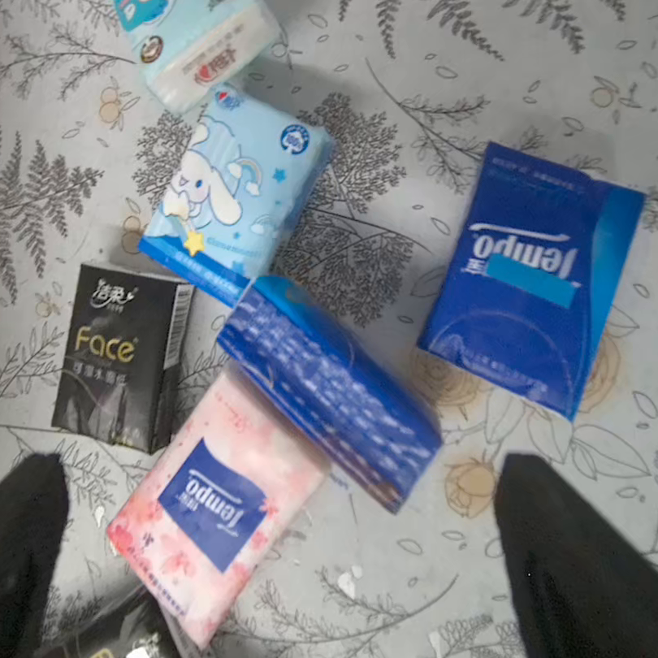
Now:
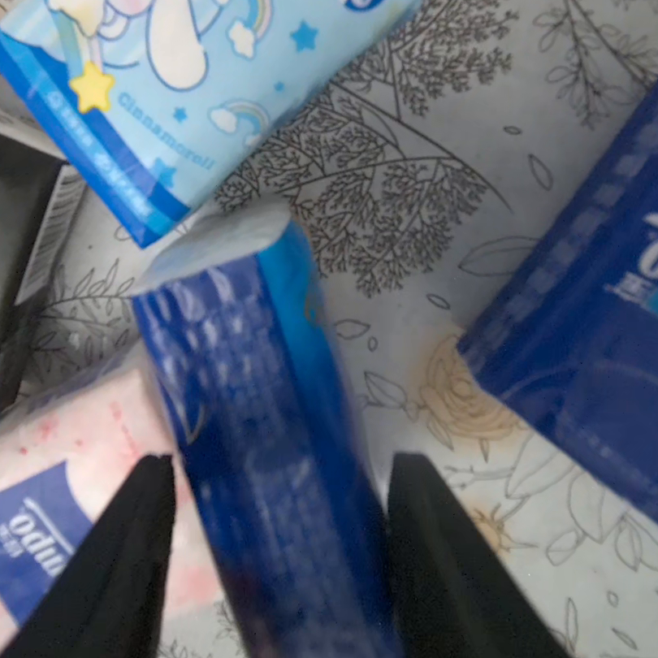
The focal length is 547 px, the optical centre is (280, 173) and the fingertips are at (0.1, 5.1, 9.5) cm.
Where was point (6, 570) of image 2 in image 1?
[192, 522]
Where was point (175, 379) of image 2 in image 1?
[246, 360]
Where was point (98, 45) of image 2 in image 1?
[191, 221]
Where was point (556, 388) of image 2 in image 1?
[454, 334]
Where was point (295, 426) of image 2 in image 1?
[310, 347]
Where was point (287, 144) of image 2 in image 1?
[296, 249]
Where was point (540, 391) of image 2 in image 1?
[447, 338]
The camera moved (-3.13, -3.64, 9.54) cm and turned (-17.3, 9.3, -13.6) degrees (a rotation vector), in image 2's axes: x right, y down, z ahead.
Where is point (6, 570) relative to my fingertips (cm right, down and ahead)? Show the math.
In image 1: (192, 522)
Lens distortion: small
With the camera's turn undone = (192, 522) rotated by (17.3, -9.3, 13.6) degrees = (59, 297)
Shift in y = 297 - 570 = -273 px
Pixels from centre = 297 - 173 = 124 px
Depth = (focal length * move down - pixels from centre * move ahead) / shift = (547 * (-3.64) - 124 * 9.54) / (-273) = (-1991.08 - 1182.96) / (-273) = -3174.04 / (-273) = 11.6 cm
Right of the camera ~ -5.8 cm
Down from the camera ~ 7.9 cm
Offset = (right, down, depth) - fingertips = (-5.8, 7.9, 11.6) - (0.1, 5.1, 9.5) = (-5.9, 2.8, 2.1) cm
Between the fingers? no
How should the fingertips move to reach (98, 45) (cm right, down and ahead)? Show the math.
In image 1: (191, 221)
Lens distortion: small, but non-square pixels can throw off triangulation
Estimated depth ~ 10.4 cm
Right of the camera = (x - centre x) * depth / focal length = (98 - 280) * 10.4 / 547 = -3.5 cm
Down from the camera = (y - centre y) * depth / focal length = (45 - 173) * 10.4 / 547 = -2.4 cm
Offset = (right, down, depth) - fingertips = (-3.5, -2.4, 10.4) - (0.1, 5.1, 9.5) = (-3.6, -7.5, 0.9) cm
Between the fingers? no
